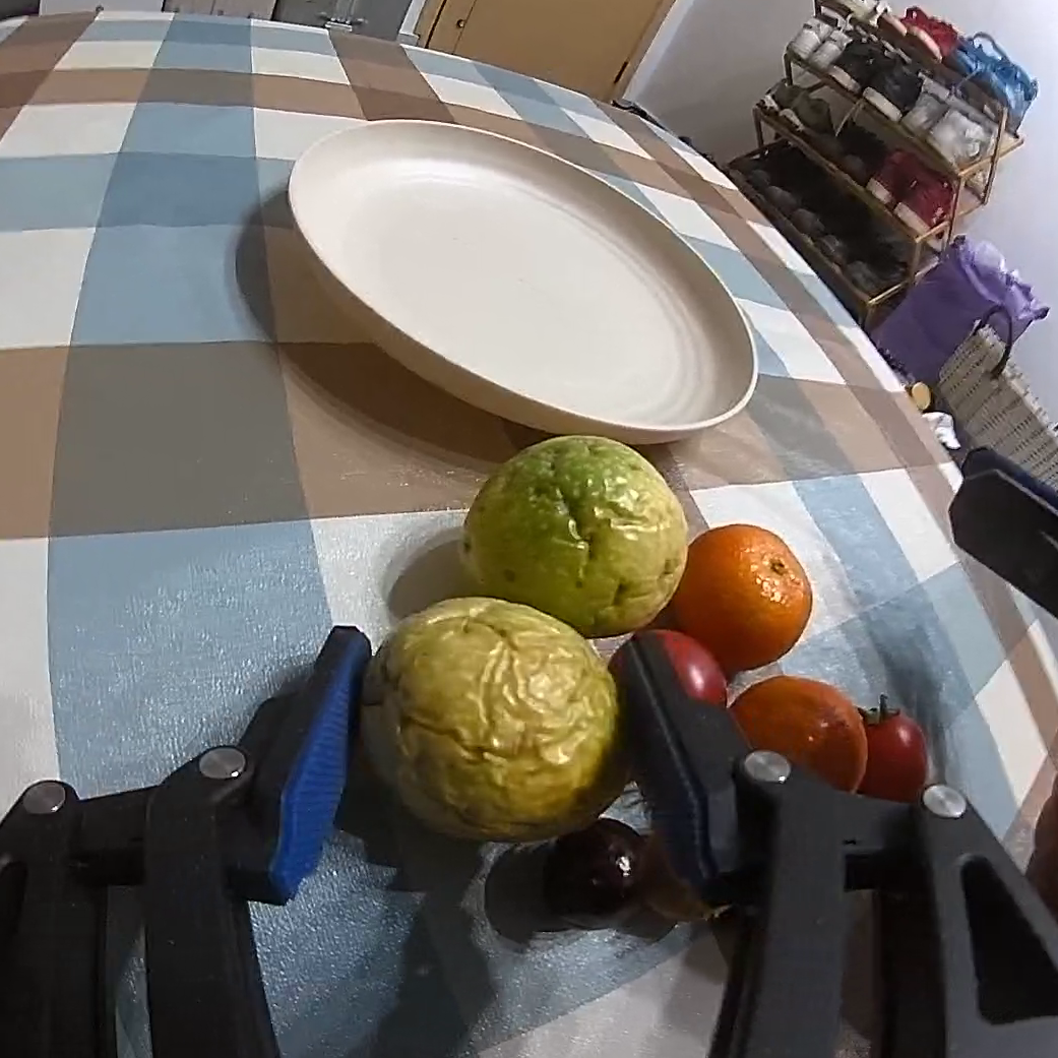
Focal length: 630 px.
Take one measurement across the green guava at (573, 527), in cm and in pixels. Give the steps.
Physical size ≈ 4.9 cm
Edges: (480, 488), (683, 573)
Size in the image = √((683 - 480)² + (573 - 488)²) = 220 px
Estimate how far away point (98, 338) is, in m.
0.15
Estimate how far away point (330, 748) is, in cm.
9.0
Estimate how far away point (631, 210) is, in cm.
29.7
